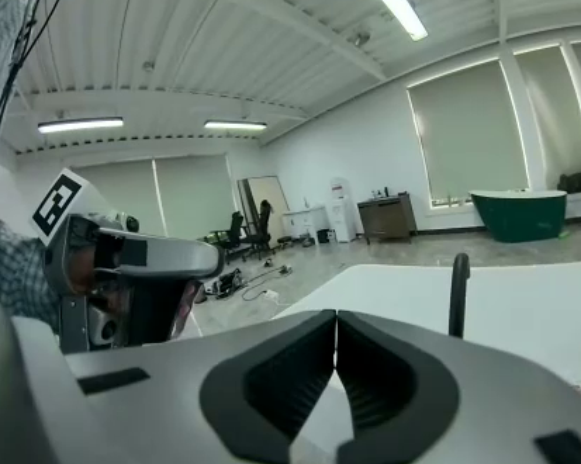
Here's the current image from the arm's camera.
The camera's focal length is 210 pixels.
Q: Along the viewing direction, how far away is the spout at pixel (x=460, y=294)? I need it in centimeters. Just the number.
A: 27
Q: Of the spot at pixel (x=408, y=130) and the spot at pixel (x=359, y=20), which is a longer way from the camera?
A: spot at pixel (x=408, y=130)
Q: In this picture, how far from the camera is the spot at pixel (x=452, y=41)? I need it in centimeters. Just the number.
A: 175
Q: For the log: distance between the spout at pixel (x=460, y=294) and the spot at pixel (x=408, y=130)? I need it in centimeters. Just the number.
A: 372
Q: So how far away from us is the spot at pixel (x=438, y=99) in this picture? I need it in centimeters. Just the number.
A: 250
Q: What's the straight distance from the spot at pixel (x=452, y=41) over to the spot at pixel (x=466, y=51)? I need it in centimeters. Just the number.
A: 38
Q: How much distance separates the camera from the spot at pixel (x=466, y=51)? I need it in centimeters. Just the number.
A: 183
